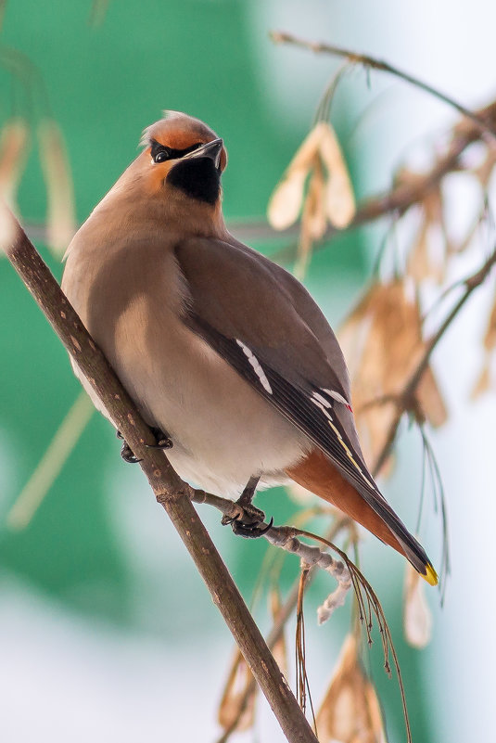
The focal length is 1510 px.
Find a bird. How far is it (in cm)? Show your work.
Pixel: (218, 338)
Opposite edges: (118, 182), (429, 582)
Size in the image = √((429 - 118)² + (582 - 182)²) = 507 px
Actual size ≈ 15.5 cm
Depth = focal length · actual size / size in the image = 1510 · 15.5 / 507 = 46.2 cm
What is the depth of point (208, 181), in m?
0.498
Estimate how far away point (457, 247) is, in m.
0.560
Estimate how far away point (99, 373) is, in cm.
41.2
